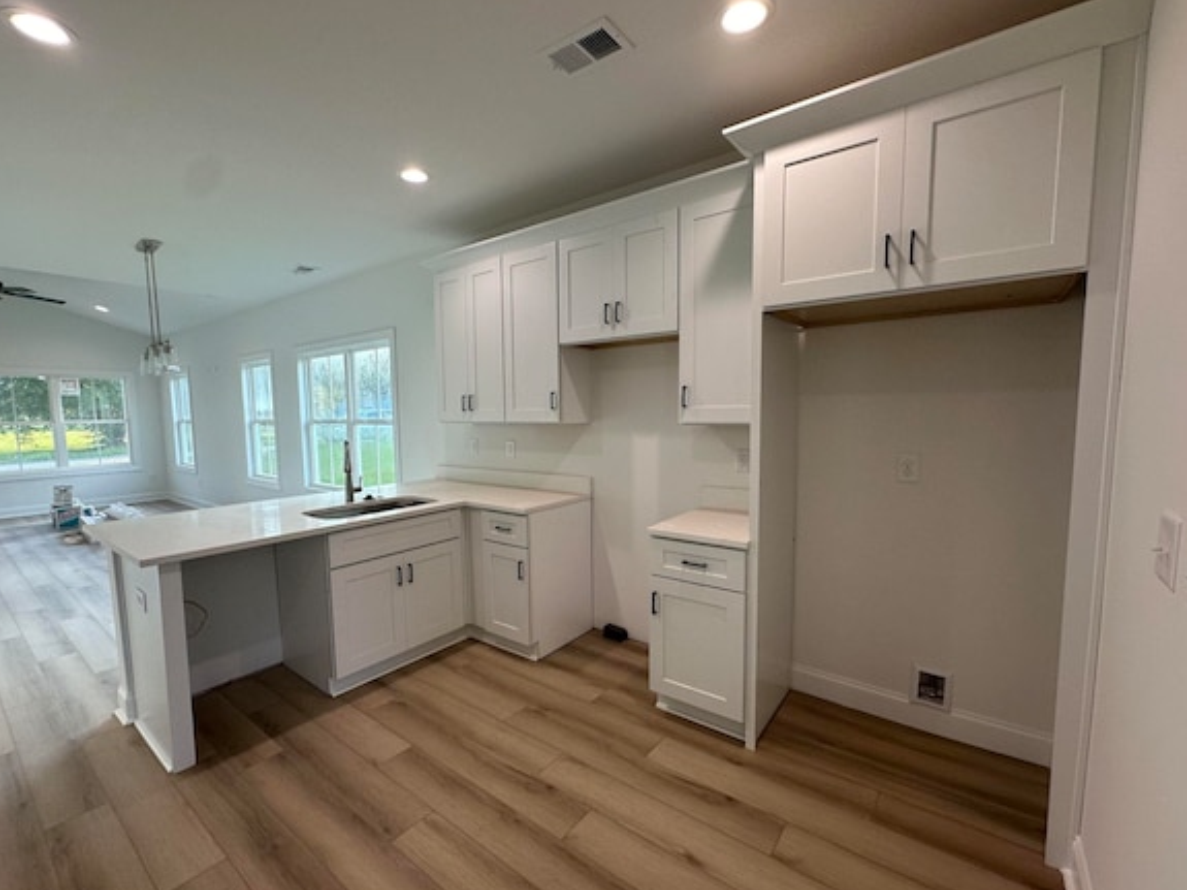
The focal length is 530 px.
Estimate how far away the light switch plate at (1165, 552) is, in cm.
103.8
